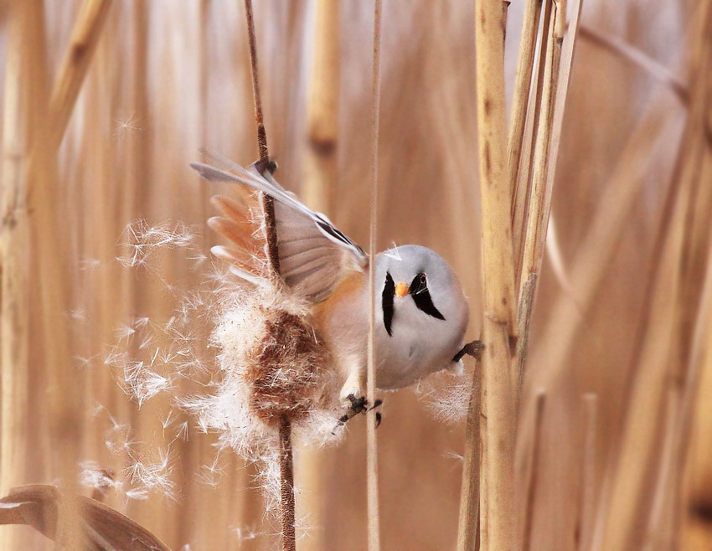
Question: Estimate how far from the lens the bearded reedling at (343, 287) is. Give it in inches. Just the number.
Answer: 11.6

